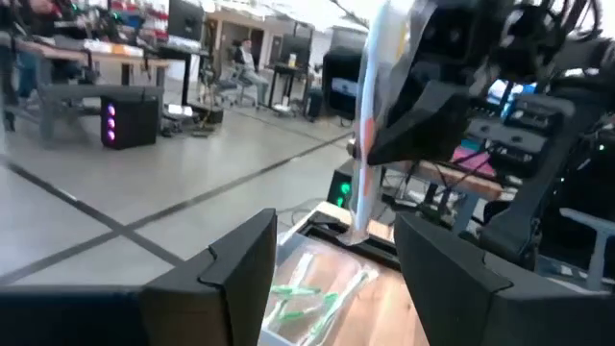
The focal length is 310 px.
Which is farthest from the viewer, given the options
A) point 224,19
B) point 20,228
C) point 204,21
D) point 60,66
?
point 224,19

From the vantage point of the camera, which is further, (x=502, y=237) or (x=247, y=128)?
(x=247, y=128)

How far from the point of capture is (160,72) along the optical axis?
3767mm

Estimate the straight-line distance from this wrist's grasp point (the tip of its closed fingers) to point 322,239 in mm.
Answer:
567

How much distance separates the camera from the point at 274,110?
5836 mm

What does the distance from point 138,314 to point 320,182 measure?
3.365m

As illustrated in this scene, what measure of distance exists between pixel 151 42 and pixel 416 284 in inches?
171.38

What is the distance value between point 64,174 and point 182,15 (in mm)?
2520

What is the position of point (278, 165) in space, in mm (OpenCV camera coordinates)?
(-359, -111, 3593)

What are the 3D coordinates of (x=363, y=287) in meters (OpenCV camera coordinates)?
(0.096, 0.199, 0.550)

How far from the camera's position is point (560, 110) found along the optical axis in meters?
0.186

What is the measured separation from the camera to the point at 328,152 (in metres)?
4.535

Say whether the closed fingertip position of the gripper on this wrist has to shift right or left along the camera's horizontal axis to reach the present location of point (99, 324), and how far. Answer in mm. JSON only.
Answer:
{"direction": "left", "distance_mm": 34}

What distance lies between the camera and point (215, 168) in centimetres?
315.9

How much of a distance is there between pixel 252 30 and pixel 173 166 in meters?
3.192

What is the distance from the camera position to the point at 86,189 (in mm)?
2262

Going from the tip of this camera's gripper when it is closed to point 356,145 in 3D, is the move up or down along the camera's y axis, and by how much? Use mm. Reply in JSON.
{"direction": "up", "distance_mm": 37}

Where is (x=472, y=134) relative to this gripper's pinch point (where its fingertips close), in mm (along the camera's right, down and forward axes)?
(106, -49, 112)

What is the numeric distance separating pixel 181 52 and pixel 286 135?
196.5cm

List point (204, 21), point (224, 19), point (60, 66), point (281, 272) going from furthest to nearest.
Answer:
point (224, 19)
point (204, 21)
point (60, 66)
point (281, 272)

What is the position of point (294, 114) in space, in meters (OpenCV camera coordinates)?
(-0.283, -1.151, 5.928)

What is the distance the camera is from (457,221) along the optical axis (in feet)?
5.133

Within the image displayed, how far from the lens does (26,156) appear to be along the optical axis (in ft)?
8.289

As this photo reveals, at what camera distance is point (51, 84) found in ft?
8.644

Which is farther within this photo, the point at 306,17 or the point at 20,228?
the point at 306,17

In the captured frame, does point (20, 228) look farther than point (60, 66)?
No

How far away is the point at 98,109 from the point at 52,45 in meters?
0.762
